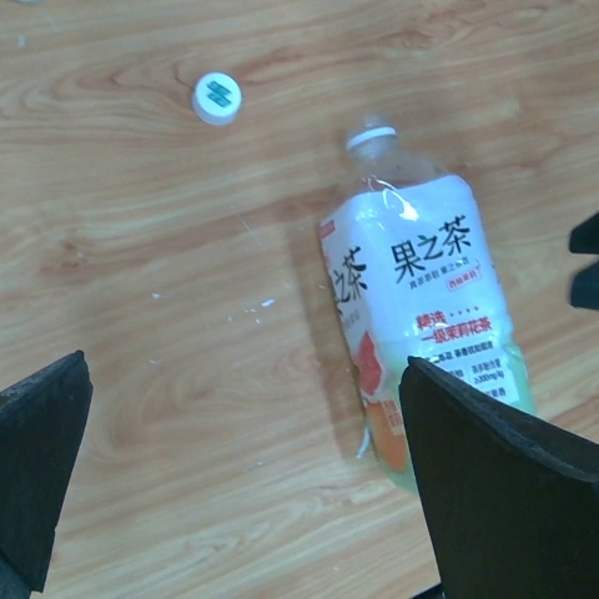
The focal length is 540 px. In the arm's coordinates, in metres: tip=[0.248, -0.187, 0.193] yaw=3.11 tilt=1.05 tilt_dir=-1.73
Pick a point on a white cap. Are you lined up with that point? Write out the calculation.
White cap: pixel (215, 96)
Where the gripper would land if it went straight down: (177, 374)
Offset right in the picture ≈ 0.017 m
Offset up in the picture ≈ 0.173 m
Picture right, in the arm's axes = (cos(yaw), sin(yaw)) = (cos(3.11), sin(3.11)) = (-1.000, 0.032)
Picture up, in the arm's axes = (-sin(yaw), cos(yaw)) = (-0.032, -1.000)
Move = offset right × picture right + offset up × picture up = 0.017 × (-1.000, 0.032) + 0.173 × (-0.032, -1.000) = (-0.023, -0.172) m
Target = tip + move = (0.248, -0.187) + (-0.023, -0.172) = (0.225, -0.359) m
Distance to move = √((-0.023)² + (-0.172)²) = 0.174 m
Lined up (within 0.02 m)? 0.174 ≥ 0.02, so no
